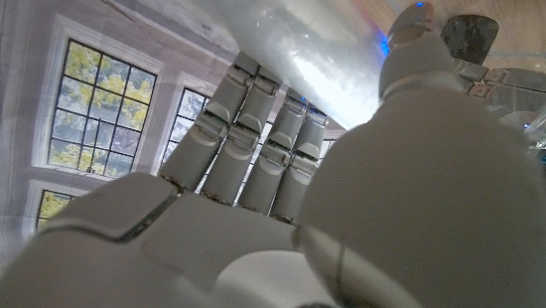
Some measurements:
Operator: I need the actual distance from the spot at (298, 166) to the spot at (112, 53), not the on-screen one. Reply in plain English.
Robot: Somewhere around 53.3 cm.
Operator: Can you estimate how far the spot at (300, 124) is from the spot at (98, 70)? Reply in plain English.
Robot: I'd say 53.2 cm.
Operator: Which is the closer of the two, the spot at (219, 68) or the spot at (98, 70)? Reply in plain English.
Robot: The spot at (98, 70) is the nearer one.
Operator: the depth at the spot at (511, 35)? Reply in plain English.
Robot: Around 41.0 cm.
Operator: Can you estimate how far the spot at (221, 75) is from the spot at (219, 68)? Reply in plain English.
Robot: Roughly 1.6 cm.
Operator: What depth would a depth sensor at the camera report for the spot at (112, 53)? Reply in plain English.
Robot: It's 45.5 cm away.
